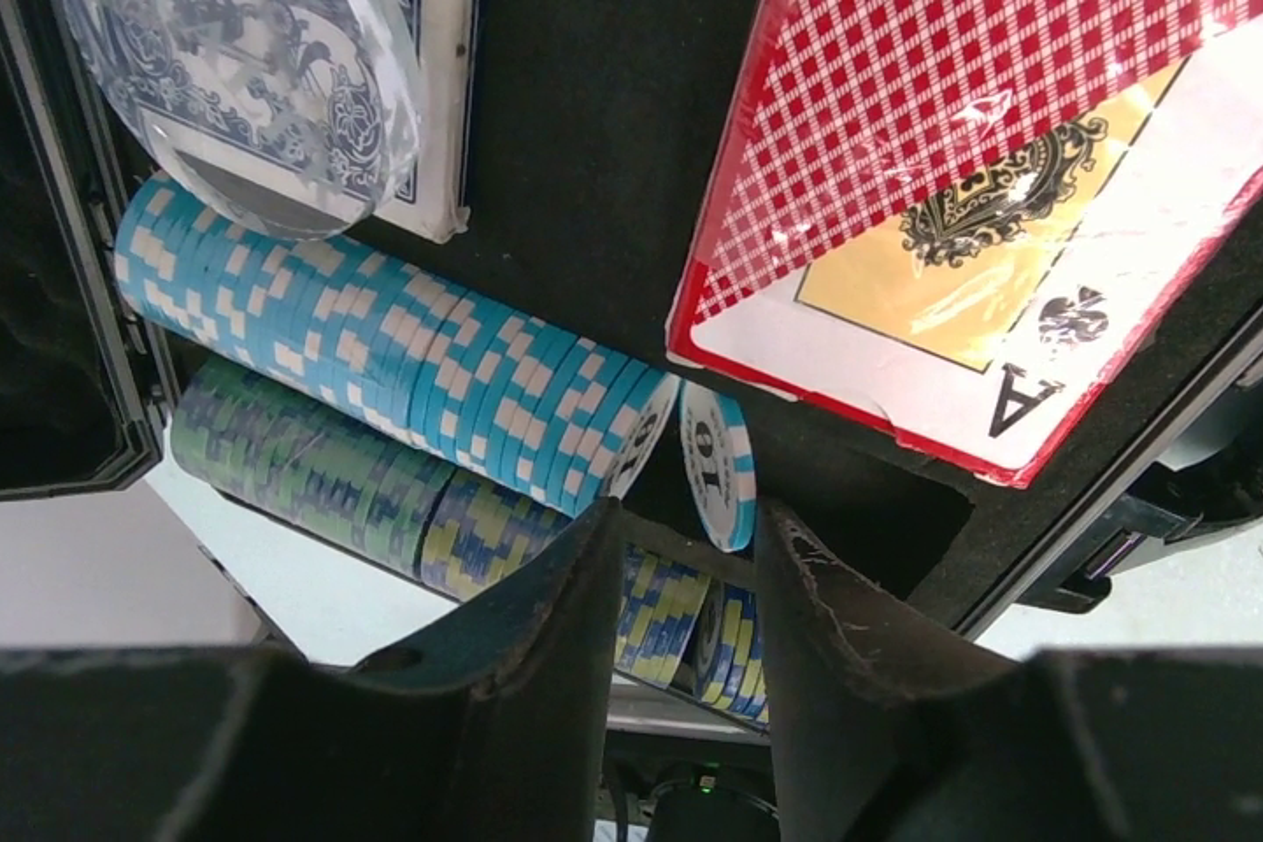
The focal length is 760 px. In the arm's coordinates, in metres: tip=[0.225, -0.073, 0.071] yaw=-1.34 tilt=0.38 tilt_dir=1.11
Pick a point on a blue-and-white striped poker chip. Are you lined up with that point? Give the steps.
Blue-and-white striped poker chip: at (716, 434)
Spot straight below the gripper: (696, 485)
Error right in the image ≈ 0.005 m
Error up in the image ≈ 0.016 m
Image right, in the arm's axes = (cos(yaw), sin(yaw)) = (cos(-1.34), sin(-1.34)) = (0.229, -0.973)
Image up, in the arm's axes = (-sin(yaw), cos(yaw)) = (0.973, 0.229)
Move = error right × image right + error up × image up = 0.005 × (0.229, -0.973) + 0.016 × (0.973, 0.229) = (0.017, -0.001) m
Target = tip + move = (0.225, -0.073) + (0.017, -0.001) = (0.242, -0.074) m
Length of the move = √(0.017² + (-0.001)²) = 0.017 m
Lined up (within 0.02 m)? 0.017 < 0.02, so yes
